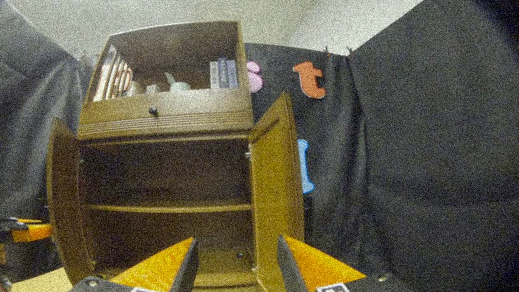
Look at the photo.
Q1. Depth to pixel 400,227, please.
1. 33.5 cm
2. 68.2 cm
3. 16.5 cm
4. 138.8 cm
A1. 2

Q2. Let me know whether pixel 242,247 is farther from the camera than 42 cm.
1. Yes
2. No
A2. 1

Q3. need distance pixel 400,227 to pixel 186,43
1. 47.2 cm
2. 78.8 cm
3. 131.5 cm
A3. 3

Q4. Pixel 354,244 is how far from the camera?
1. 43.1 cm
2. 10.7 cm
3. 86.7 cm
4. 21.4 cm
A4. 3

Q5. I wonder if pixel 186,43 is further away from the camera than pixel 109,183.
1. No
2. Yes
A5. 2

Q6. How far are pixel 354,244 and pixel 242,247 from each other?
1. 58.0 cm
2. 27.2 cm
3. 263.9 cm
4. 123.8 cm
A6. 1

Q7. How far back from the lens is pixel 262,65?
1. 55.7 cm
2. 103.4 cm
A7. 2

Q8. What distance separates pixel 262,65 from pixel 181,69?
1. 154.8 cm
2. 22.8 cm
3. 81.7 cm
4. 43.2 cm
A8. 4

